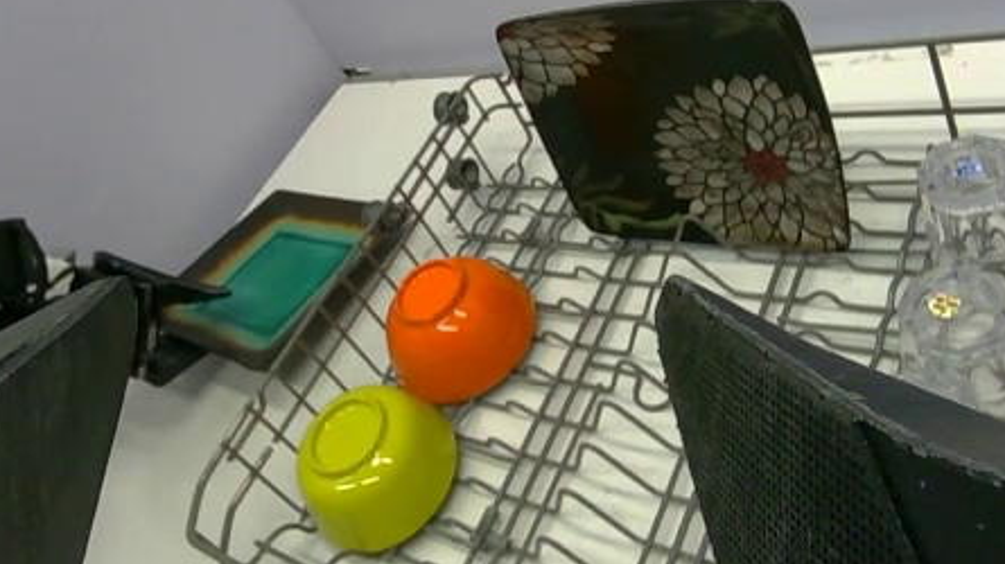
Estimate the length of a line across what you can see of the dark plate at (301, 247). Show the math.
Actual span: about 19.8 cm
Edge pixels: (200, 344), (360, 201)
Span in pixels = sqrt((360 - 200)^2 + (344 - 201)^2) = 215 px
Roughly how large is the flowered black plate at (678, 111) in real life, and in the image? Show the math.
Actual span: about 18.8 cm
Edge pixels: (545, 143), (829, 118)
Span in pixels = sqrt((829 - 545)^2 + (143 - 118)^2) = 285 px
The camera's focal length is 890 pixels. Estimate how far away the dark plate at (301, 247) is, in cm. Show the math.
Distance from the camera = focal length * actual span / span in pixels = 890 * 19.8 / 215 = 82.0 cm
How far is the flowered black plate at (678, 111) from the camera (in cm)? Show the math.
Distance from the camera = focal length * actual span / span in pixels = 890 * 18.8 / 285 = 58.7 cm
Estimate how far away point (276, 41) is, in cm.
108.2
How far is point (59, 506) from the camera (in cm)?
11.6
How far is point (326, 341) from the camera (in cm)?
74.3
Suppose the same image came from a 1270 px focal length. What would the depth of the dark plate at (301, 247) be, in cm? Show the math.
Distance from the camera = focal length * actual span / span in pixels = 1270 * 19.8 / 215 = 117.0 cm
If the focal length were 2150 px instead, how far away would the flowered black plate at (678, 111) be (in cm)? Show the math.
Distance from the camera = focal length * actual span / span in pixels = 2150 * 18.8 / 285 = 141.8 cm
